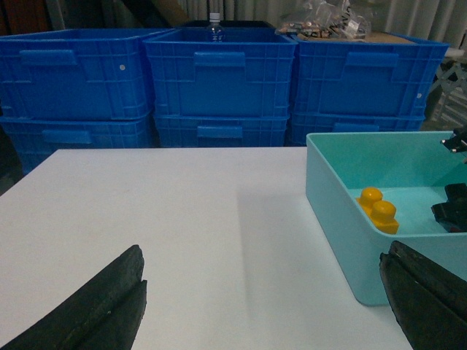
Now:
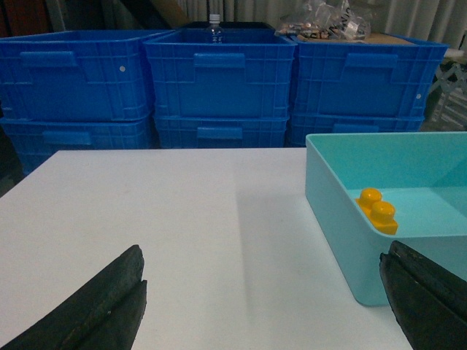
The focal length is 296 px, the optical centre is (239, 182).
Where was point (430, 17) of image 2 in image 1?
[430, 16]
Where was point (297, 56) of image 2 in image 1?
[297, 55]
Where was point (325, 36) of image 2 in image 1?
[326, 34]
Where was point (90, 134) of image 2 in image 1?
[90, 133]
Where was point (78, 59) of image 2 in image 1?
[78, 57]
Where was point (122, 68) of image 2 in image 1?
[122, 67]
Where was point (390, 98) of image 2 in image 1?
[390, 98]
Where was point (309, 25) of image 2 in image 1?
[309, 24]
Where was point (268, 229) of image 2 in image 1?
[269, 228]
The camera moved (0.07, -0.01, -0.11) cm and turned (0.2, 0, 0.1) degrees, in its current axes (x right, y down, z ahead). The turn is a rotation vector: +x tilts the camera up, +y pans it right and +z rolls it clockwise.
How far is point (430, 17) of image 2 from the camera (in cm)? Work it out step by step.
Same point in image 1: (430, 16)
Lens distortion: small
Without the rotation = (430, 16) rotated by (-0.2, 0, -0.1) degrees = (429, 17)
Parallax in x = 429 - 430 = -1 px, too small to triangulate
Estimated depth ≈ 198.9 cm
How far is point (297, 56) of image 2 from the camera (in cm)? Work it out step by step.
Same point in image 1: (297, 55)
Lens distortion: small
Without the rotation = (297, 55) rotated by (-0.2, 0, -0.1) degrees = (297, 56)
Parallax in x = 297 - 297 = 0 px, too small to triangulate
Estimated depth ≈ 64.2 cm
